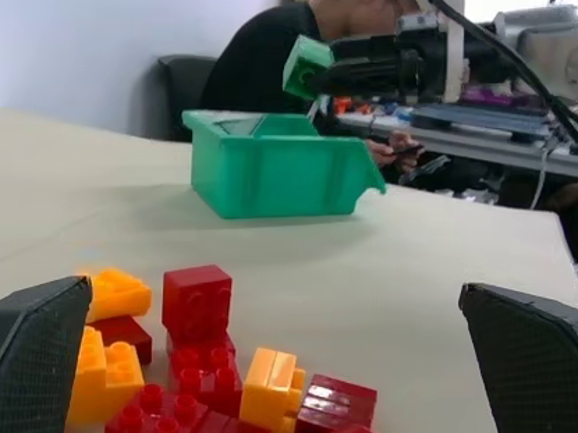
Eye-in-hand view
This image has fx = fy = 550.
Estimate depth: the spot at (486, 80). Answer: As far as I can tell, the spot at (486, 80) is 41.6cm from the camera.
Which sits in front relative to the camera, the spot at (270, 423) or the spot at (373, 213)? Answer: For the spot at (270, 423) versus the spot at (373, 213), closer to the camera is the spot at (270, 423).
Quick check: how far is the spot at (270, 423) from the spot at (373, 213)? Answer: The straight-line distance between the spot at (270, 423) and the spot at (373, 213) is 36.8cm.
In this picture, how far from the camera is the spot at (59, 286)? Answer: The range from the camera to the spot at (59, 286) is 8.7cm.
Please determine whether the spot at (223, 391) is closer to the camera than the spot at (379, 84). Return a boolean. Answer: True
